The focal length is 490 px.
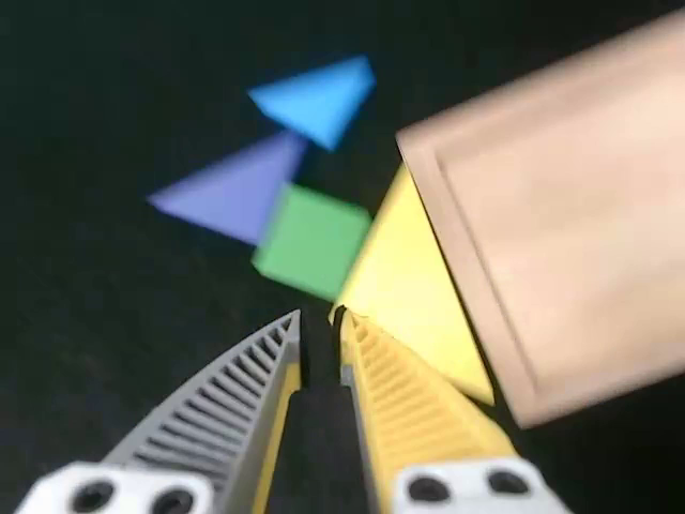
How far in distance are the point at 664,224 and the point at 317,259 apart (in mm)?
129

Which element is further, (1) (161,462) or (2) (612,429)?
(2) (612,429)

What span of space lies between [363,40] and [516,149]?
0.238 feet

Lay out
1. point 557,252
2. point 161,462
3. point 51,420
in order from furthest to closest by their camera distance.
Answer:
1. point 51,420
2. point 557,252
3. point 161,462

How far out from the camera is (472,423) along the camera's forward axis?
0.09 metres

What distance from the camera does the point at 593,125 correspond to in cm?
18.2

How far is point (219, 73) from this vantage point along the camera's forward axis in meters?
0.20

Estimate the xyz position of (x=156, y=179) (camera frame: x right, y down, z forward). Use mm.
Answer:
(-71, -29, 198)

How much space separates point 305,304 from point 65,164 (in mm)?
114

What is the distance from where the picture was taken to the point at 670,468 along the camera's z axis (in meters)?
0.19

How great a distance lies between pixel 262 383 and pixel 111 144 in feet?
0.47

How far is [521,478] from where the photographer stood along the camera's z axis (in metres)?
0.07

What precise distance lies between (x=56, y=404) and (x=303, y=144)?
0.15 meters

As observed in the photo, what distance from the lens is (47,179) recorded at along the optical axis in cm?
20.2

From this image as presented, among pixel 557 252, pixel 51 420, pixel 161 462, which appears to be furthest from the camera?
pixel 51 420

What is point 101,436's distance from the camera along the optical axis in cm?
20.5

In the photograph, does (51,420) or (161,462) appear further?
(51,420)

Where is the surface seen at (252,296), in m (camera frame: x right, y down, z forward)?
(-0.032, 0.018, 0.196)

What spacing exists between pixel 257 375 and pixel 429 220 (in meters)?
0.11

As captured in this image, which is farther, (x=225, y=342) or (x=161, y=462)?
(x=225, y=342)

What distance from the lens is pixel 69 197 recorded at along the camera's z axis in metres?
0.20

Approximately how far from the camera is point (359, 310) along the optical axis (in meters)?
0.19

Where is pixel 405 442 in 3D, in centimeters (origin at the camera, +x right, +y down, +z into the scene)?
(1.4, 3.5, 8.9)
